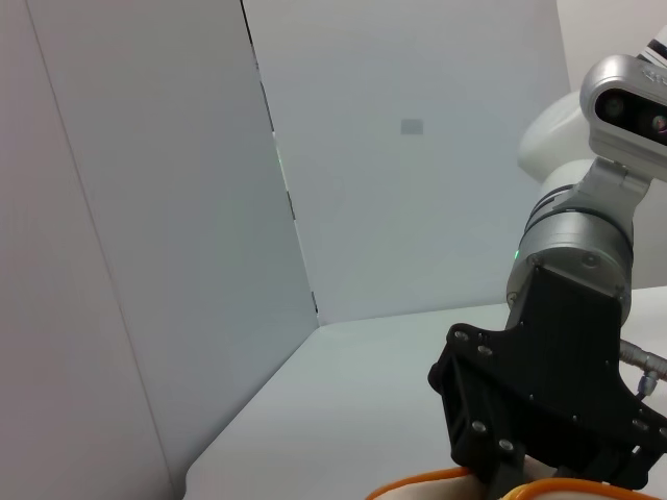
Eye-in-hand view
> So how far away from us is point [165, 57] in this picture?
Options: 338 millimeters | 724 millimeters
724 millimeters
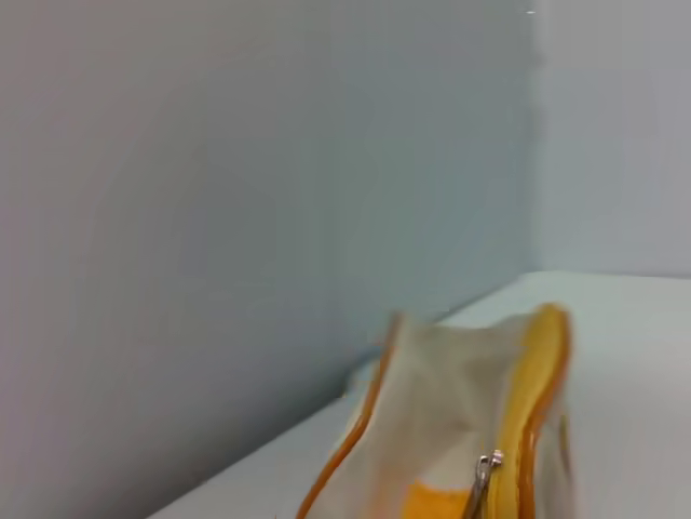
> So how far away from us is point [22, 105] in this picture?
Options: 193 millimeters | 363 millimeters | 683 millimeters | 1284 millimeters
363 millimeters
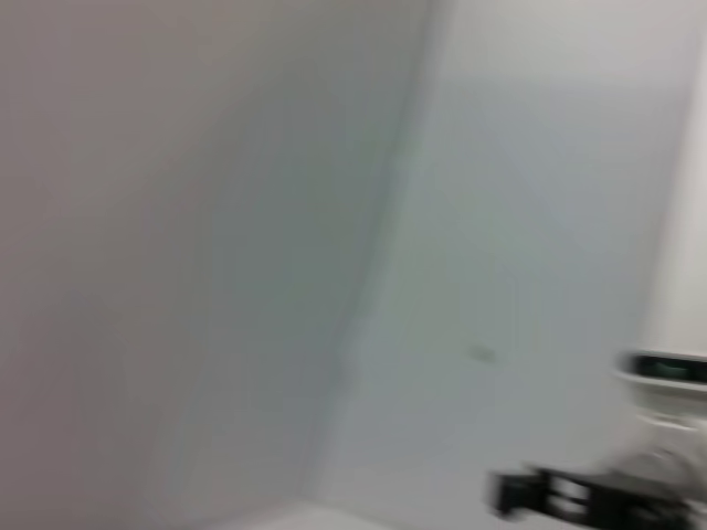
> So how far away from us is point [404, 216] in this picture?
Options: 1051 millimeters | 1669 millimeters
1051 millimeters
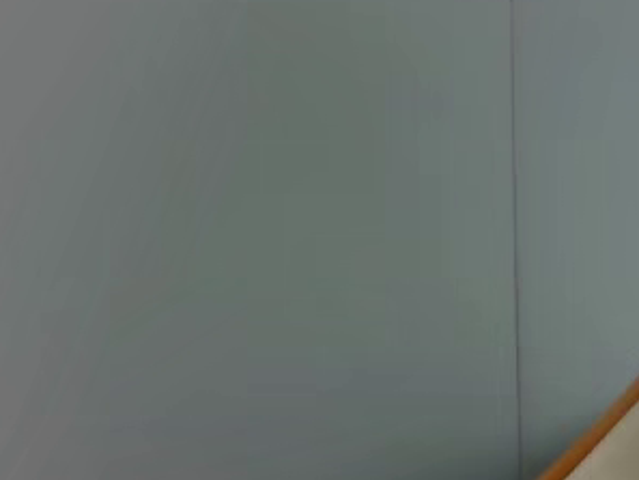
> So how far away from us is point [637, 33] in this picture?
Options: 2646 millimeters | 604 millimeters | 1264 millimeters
604 millimeters
